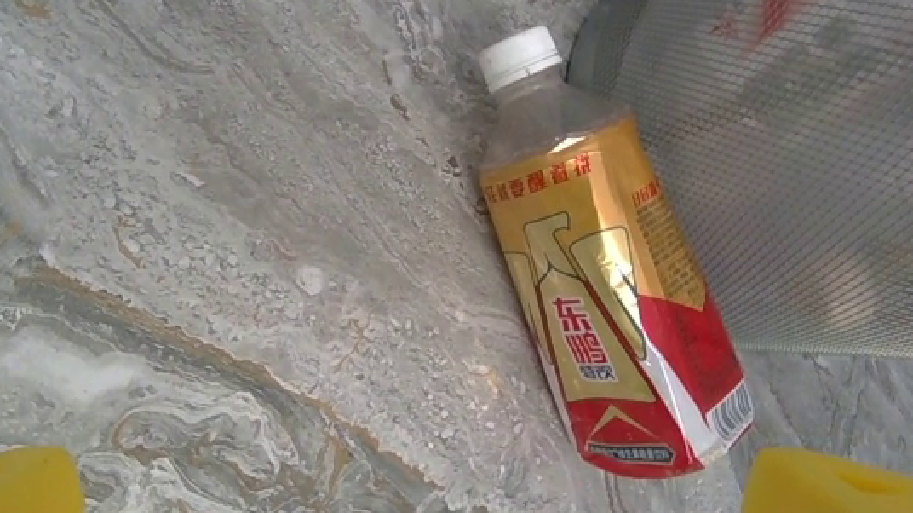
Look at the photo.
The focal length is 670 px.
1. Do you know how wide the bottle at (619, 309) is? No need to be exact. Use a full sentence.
The bottle at (619, 309) has a width of 7 cm.
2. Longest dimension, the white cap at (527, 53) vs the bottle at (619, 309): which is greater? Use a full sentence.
Between the bottle at (619, 309) and the white cap at (527, 53), the bigger item is the bottle.
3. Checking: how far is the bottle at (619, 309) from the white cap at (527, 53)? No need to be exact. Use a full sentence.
The real-world distance between the bottle at (619, 309) and the white cap at (527, 53) is approximately 10 cm.
